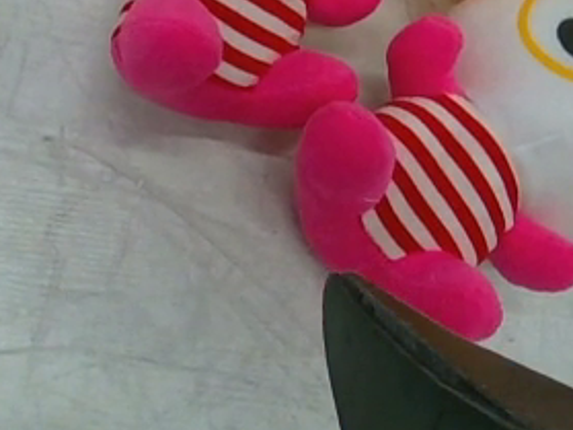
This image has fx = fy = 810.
**Question:** quick q: the spot at (216, 223) under 57 cm from the cam? Yes or no?
**Answer:** Yes.

**Question:** Which is at less depth: the spot at (389, 19) or the spot at (118, 153)?
**Answer:** The spot at (118, 153).

**Question:** depth of the spot at (274, 163)
**Answer:** Roughly 38.9 cm.

